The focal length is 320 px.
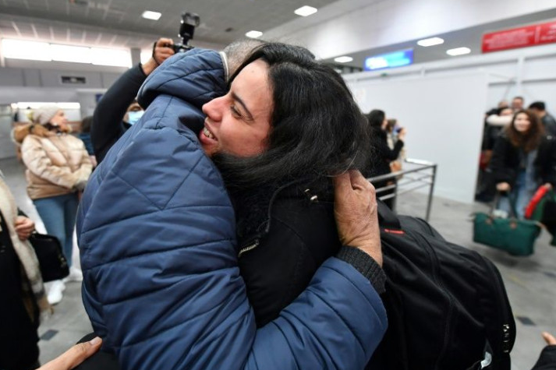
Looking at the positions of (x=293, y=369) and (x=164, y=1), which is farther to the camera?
(x=164, y=1)

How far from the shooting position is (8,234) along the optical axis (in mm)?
1472

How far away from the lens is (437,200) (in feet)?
18.8

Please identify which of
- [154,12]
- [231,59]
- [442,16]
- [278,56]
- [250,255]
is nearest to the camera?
[250,255]

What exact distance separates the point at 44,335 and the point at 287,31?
1022 centimetres

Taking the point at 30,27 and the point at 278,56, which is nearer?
the point at 278,56

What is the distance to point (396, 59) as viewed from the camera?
805cm

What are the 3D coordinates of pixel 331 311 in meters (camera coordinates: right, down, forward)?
(0.09, 0.22, 0.56)

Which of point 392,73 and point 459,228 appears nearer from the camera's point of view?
point 459,228

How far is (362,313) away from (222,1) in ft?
27.7

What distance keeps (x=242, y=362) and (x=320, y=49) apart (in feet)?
34.6

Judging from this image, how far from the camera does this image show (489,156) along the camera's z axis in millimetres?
5398

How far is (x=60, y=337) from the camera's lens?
2.13m

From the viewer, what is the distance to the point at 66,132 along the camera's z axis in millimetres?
2854

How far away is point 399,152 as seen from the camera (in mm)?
3933

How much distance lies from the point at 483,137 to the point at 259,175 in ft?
19.8

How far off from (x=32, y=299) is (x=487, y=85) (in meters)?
6.35

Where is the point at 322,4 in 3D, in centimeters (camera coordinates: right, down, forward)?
(107, -434, 763)

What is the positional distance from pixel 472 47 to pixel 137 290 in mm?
11004

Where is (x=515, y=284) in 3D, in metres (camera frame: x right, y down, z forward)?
(2.13, 0.89, 2.82)

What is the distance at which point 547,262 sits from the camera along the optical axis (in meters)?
3.25

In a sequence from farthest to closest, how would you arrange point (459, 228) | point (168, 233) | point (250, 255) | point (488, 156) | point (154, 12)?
point (154, 12) > point (488, 156) > point (459, 228) > point (250, 255) > point (168, 233)

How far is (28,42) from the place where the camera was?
11.0m
